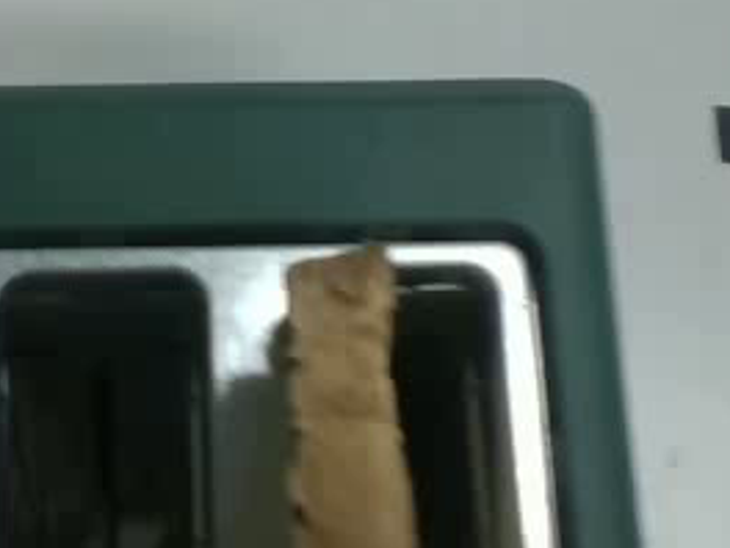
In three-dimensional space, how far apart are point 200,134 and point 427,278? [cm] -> Somewhere around 4.6 centimeters.
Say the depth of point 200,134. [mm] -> About 286 millimeters.
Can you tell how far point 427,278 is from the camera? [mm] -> Estimated at 285 millimeters.
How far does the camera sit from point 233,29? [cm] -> Its depth is about 48.7 centimeters.
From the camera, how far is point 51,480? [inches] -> Roughly 12.7 inches from the viewpoint.
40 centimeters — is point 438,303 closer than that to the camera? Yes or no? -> Yes.
